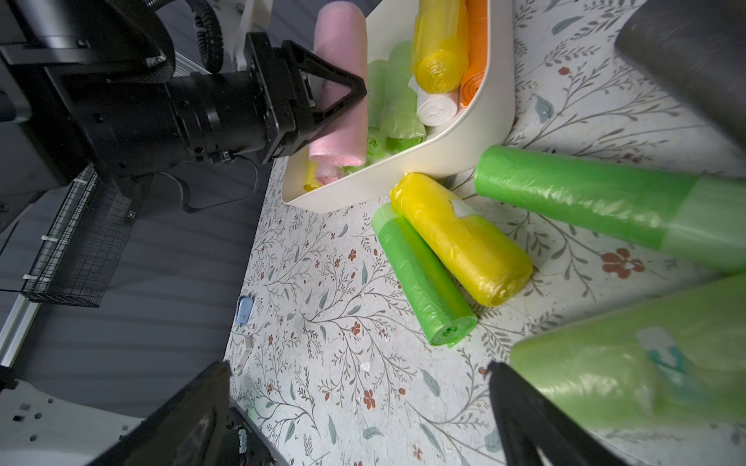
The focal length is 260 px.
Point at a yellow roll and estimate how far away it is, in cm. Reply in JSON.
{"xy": [485, 261], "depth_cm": 19.1}
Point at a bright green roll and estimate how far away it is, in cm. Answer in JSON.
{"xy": [447, 317], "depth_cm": 20.6}
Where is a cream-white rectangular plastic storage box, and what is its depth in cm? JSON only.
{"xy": [449, 152], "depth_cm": 23.5}
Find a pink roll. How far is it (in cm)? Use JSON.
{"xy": [340, 36], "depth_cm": 23.8}
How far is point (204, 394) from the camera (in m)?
0.081
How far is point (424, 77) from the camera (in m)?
0.263
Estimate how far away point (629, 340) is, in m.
0.126
